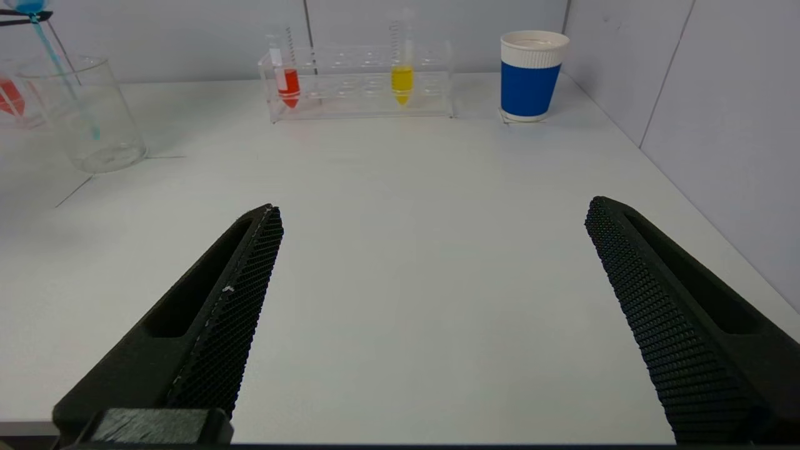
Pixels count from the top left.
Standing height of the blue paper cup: 4 inches
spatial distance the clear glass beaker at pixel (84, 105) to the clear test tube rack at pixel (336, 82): 13 inches
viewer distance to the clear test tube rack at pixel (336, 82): 25 inches
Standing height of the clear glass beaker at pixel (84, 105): 4 inches
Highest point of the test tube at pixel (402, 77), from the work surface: 3 inches
